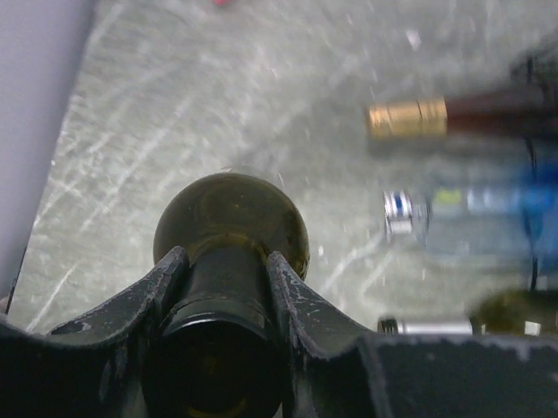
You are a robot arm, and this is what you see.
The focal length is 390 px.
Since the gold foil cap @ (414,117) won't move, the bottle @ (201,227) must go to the right in the image to meet it.
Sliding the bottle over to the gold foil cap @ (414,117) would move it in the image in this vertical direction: up.
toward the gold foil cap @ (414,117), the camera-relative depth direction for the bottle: farther
